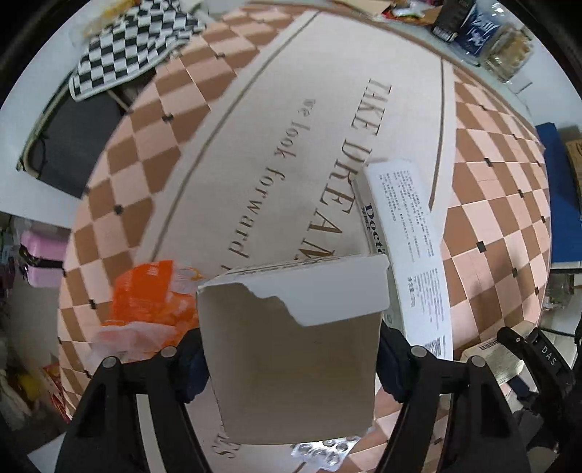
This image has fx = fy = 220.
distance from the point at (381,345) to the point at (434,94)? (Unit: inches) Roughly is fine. Somewhere around 12in.
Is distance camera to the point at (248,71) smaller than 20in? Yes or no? yes
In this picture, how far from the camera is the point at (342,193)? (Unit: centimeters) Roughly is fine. 18cm from the camera.
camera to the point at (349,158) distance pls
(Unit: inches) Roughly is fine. Depth: 7in.
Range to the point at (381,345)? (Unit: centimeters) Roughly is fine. Roughly 9cm from the viewpoint.
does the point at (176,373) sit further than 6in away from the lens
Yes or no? no
